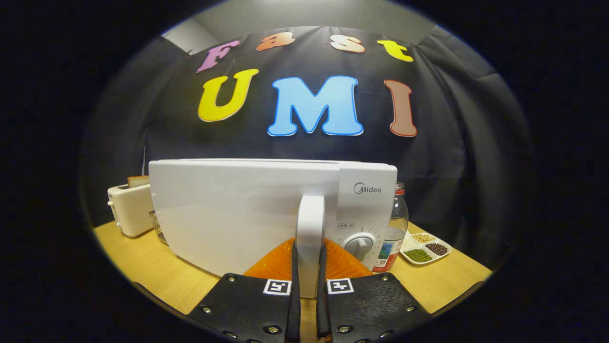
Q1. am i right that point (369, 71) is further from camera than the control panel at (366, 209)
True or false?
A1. True

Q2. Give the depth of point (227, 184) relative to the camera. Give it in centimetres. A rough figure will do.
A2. Its depth is about 14 cm.

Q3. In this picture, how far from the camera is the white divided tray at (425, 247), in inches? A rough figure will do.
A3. The camera is 11 in from the white divided tray at (425, 247).

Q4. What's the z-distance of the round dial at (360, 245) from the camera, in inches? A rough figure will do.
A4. 6 in.

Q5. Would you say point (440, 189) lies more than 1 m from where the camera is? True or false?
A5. False

